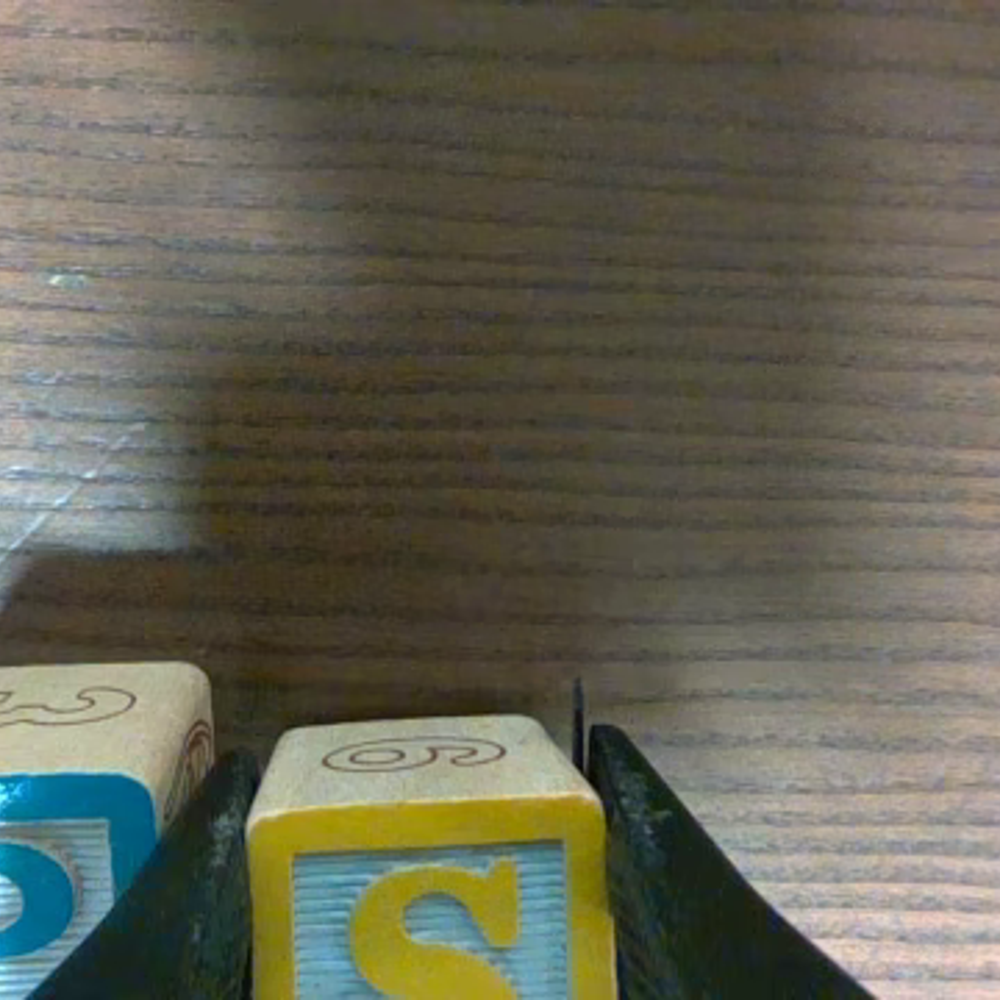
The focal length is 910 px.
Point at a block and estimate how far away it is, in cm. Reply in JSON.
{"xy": [426, 818], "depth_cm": 7.4}
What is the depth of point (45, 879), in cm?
7.5
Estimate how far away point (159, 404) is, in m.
0.101
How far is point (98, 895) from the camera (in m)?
0.075
